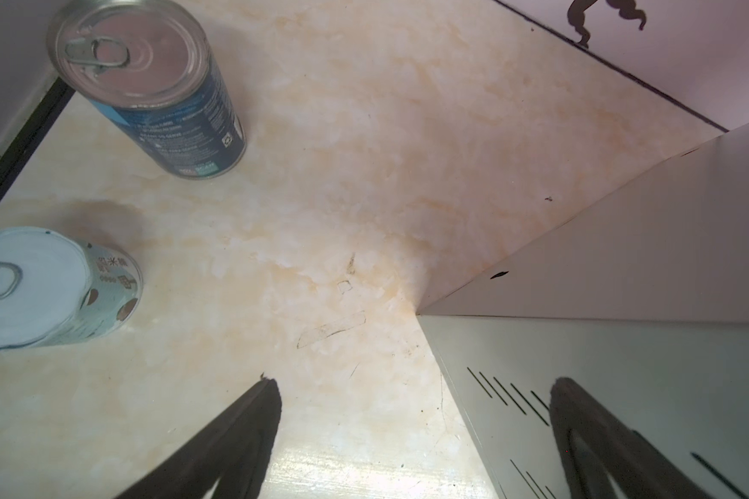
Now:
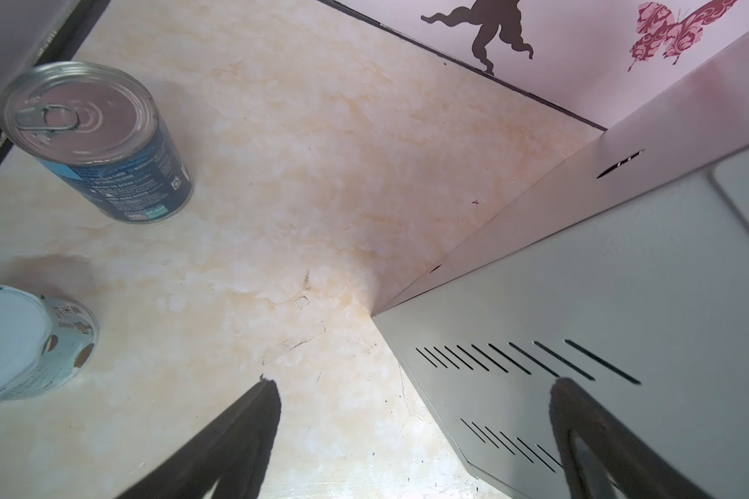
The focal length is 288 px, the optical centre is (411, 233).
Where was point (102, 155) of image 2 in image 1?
[148, 99]
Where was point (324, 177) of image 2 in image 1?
[381, 150]
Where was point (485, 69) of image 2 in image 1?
[578, 40]
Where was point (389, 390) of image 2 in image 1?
[427, 400]
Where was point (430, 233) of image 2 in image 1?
[493, 228]
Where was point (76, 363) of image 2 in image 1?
[118, 317]
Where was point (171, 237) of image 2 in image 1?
[219, 197]
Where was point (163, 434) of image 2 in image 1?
[194, 403]
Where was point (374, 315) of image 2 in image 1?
[420, 313]
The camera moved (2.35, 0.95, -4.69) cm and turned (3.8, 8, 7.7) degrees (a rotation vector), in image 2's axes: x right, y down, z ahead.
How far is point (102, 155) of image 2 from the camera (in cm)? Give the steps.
Same point in image 1: (148, 99)
Lens distortion: small, but non-square pixels can throw off triangulation
Estimated depth ≈ 21.2 cm
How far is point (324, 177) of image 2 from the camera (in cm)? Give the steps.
Same point in image 1: (381, 150)
Lens distortion: small
Without the rotation = (381, 150) rotated by (-3.8, -8, -7.7) degrees = (331, 176)
Disparity in x = 331 - 324 = 7 px, too small to triangulate
Estimated depth ≈ 39.2 cm
